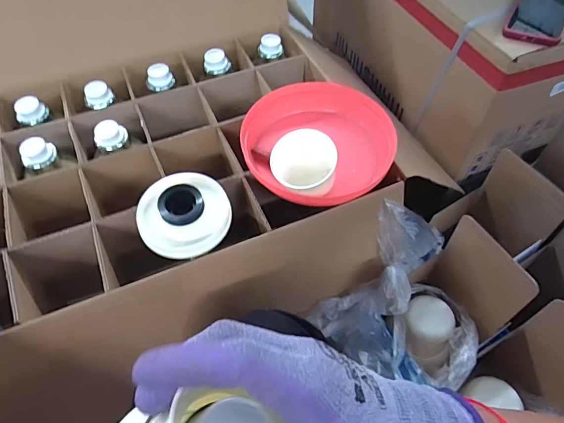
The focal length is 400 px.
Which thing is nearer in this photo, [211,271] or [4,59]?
[211,271]

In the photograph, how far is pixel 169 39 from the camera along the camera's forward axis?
78.2 centimetres

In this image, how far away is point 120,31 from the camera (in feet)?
2.497

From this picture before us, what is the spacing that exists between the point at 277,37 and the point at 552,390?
0.751 m

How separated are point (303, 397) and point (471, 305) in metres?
0.546

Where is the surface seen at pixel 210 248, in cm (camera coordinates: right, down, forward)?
(-9.8, 5.1, 53.9)

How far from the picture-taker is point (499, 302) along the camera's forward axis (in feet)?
1.892

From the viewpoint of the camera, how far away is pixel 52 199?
2.145 ft

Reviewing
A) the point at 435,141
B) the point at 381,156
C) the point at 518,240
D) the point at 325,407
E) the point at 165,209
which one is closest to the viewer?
the point at 325,407

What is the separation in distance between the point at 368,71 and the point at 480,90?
0.384 meters

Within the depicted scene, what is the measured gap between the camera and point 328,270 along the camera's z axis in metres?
0.632

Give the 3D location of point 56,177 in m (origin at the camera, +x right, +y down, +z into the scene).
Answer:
(-0.370, -0.056, 0.650)

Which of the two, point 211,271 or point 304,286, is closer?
point 211,271

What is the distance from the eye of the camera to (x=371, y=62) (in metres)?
0.964

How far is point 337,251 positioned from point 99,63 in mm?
587

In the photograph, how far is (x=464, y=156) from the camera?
747mm

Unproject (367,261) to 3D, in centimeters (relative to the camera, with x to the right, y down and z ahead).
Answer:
(14.0, 8.3, 65.2)

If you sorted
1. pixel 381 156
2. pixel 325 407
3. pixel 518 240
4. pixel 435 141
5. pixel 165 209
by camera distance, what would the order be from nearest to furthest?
1. pixel 325 407
2. pixel 165 209
3. pixel 381 156
4. pixel 518 240
5. pixel 435 141

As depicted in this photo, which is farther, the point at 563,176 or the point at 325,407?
the point at 563,176

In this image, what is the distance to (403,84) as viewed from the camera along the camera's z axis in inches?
34.05

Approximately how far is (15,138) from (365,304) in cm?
64.0

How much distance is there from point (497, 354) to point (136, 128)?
27.36 inches

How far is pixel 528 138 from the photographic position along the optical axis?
773mm
